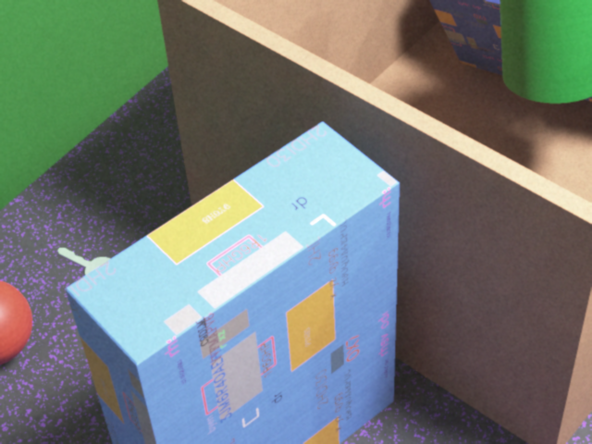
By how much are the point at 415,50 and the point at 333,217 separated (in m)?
0.409

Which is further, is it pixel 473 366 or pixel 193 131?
pixel 193 131

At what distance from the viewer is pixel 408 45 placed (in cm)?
100.5

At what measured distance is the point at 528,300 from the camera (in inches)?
26.83

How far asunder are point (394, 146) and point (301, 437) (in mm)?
186

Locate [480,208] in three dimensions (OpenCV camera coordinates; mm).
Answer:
(96, -7, 658)

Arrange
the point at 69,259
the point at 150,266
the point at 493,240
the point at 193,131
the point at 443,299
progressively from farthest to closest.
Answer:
the point at 69,259 > the point at 193,131 > the point at 443,299 > the point at 493,240 > the point at 150,266

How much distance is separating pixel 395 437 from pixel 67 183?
320 millimetres

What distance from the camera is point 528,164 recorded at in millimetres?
923

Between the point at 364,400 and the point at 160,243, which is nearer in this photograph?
the point at 160,243

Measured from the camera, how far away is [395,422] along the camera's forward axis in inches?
31.21

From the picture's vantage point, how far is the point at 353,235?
2.106ft

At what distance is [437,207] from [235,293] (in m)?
0.141

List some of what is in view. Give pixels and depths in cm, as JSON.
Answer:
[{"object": "box", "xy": [253, 307], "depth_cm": 61.7}]

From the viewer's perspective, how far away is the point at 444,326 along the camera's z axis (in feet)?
2.488

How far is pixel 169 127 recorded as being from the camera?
96.8 centimetres

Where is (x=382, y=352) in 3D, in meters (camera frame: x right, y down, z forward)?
(0.051, 0.078, 0.748)

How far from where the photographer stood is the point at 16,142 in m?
1.172
